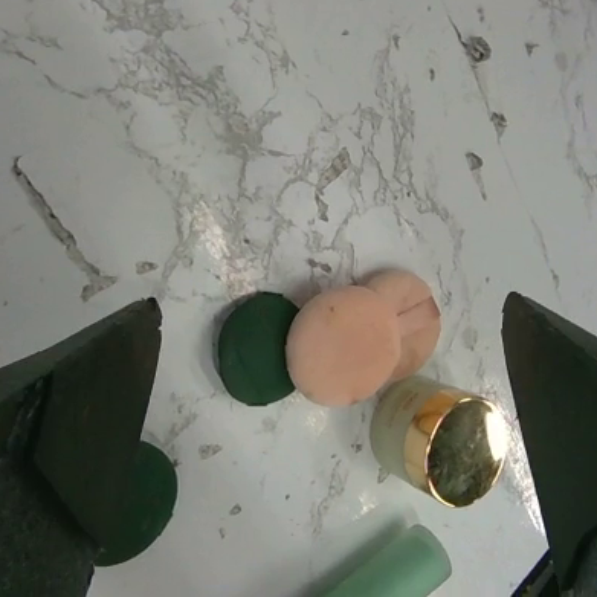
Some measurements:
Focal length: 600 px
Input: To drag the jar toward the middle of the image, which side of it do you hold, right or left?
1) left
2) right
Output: 1
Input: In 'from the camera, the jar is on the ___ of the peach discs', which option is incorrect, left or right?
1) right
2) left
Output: 2
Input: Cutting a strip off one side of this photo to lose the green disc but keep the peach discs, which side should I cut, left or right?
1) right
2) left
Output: 2
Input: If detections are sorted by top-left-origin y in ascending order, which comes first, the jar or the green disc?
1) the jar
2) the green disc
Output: 2
